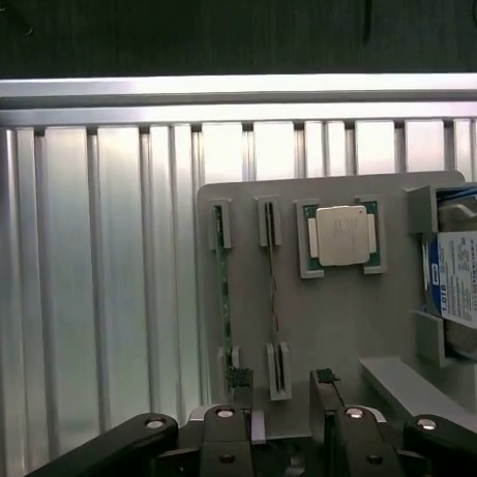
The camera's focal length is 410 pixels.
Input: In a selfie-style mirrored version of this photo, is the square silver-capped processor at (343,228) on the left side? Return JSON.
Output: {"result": "yes"}
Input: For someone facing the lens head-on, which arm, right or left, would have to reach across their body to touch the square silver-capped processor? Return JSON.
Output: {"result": "right"}
